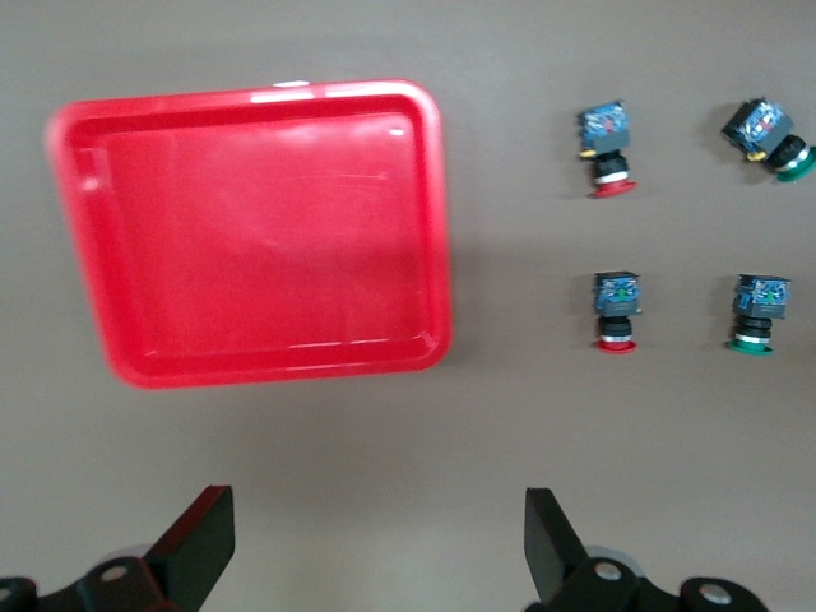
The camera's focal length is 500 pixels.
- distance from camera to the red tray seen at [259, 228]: 47.0 centimetres
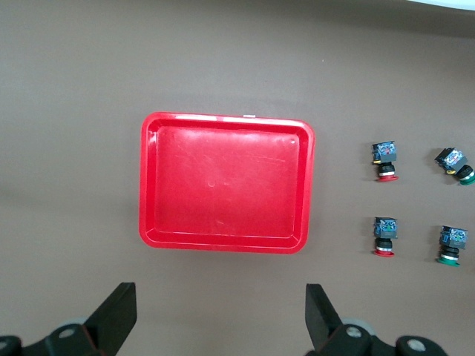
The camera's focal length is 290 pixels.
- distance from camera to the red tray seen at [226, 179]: 58.7 centimetres
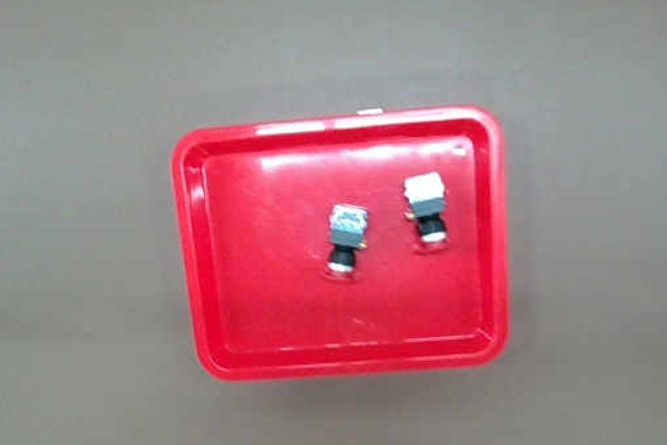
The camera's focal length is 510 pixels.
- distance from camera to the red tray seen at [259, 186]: 54.4 centimetres
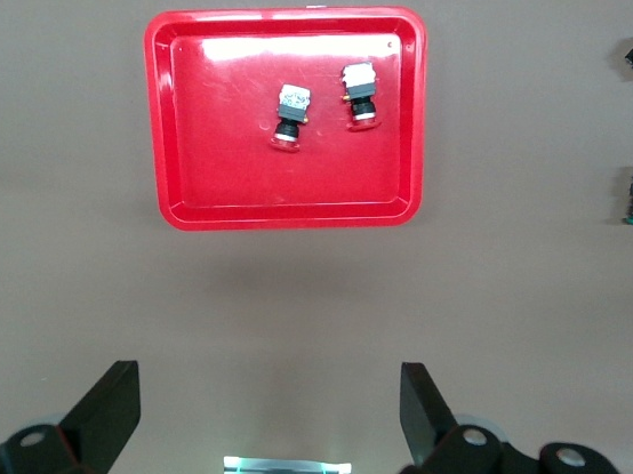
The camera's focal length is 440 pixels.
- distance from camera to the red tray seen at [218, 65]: 55.1 centimetres
